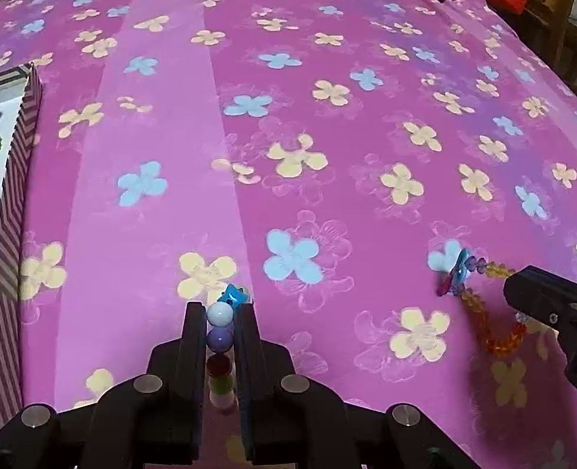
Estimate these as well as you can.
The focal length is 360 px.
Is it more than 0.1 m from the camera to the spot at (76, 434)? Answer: nope
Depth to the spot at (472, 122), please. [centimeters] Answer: Roughly 35.5 cm from the viewpoint.
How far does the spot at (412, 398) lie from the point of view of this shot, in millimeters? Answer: I'd say 187 mm.
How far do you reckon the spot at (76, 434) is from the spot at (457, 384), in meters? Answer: 0.209 m or so.
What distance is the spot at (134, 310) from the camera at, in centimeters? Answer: It's 19.0 cm away.
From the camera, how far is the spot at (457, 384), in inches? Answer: Maybe 7.7 in.
